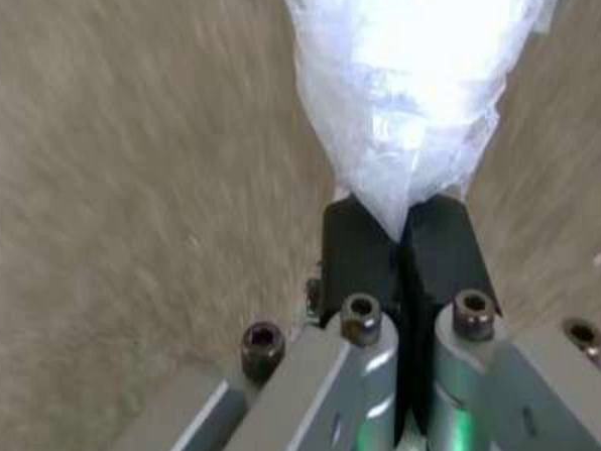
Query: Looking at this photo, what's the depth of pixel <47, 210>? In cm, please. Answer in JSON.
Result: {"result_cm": 29.2}
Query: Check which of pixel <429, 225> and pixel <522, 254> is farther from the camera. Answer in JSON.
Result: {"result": "pixel <522, 254>"}
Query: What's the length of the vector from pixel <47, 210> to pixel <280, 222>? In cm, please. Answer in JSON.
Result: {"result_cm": 14.2}
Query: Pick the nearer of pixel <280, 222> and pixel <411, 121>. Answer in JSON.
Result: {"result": "pixel <411, 121>"}
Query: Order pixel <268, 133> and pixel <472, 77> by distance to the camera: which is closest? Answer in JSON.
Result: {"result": "pixel <472, 77>"}
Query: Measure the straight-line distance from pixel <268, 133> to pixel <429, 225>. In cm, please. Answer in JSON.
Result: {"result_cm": 15.1}
